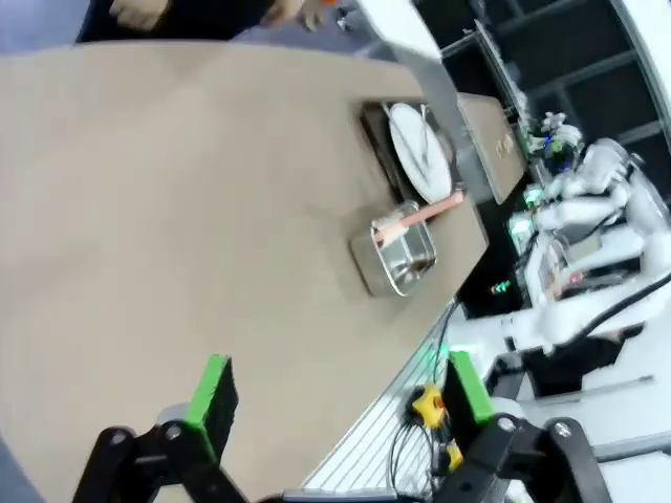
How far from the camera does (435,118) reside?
1040 millimetres

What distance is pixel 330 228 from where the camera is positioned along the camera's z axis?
57.6cm

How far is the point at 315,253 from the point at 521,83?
4.549 meters

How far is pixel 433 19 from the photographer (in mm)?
4112

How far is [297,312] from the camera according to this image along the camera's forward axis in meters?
0.483

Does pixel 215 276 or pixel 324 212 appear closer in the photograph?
pixel 215 276

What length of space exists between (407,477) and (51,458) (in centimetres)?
77.7

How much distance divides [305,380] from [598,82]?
15.537 feet

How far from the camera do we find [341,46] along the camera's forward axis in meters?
2.554

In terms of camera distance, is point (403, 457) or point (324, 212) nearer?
point (324, 212)

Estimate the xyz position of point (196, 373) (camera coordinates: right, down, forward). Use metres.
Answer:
(-0.140, 0.118, 0.359)

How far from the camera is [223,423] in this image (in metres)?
0.117

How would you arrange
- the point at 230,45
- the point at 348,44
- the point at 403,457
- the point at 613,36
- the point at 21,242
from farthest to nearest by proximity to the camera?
the point at 613,36 > the point at 348,44 > the point at 403,457 > the point at 230,45 > the point at 21,242

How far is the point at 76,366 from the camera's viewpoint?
27.0 cm

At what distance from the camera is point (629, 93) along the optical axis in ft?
10.276

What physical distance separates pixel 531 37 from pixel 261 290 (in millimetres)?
4750

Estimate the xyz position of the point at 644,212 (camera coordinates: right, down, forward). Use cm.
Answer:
(80.5, -11.8, 75.0)
